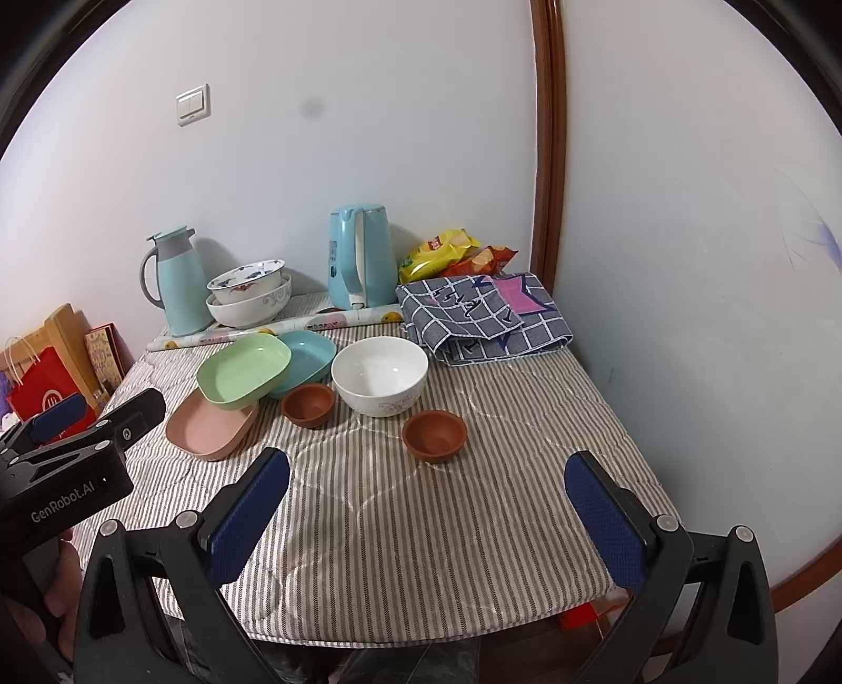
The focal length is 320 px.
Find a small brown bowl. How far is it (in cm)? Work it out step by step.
Pixel: (434, 435)
Edge pixels: (401, 436), (467, 436)
Span in the image = 467 − 401 = 66 px
Real span ≈ 7.3 cm
Distance from the camera = focal length × real span ÷ span in the image = 320 × 7.3 ÷ 66 = 35.4 cm
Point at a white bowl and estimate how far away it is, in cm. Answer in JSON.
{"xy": [378, 373], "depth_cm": 44.4}
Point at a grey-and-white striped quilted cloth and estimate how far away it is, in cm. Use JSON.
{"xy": [381, 547], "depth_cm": 26.9}
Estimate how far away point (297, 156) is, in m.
0.559
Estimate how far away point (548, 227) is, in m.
0.695
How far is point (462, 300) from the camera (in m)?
0.553
